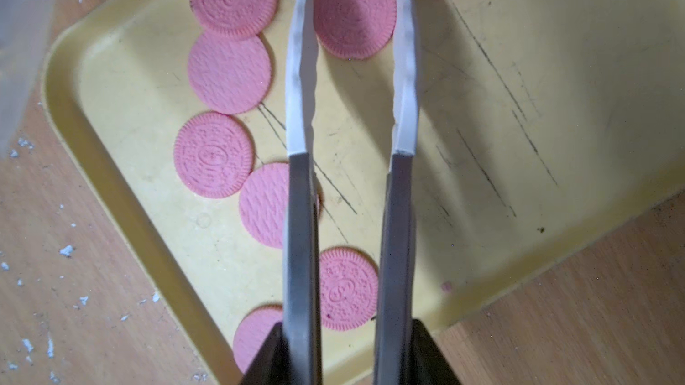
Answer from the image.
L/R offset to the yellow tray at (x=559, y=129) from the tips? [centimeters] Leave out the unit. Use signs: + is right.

+11.2

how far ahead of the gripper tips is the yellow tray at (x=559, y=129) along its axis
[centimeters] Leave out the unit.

8.7

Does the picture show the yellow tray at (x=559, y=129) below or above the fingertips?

above

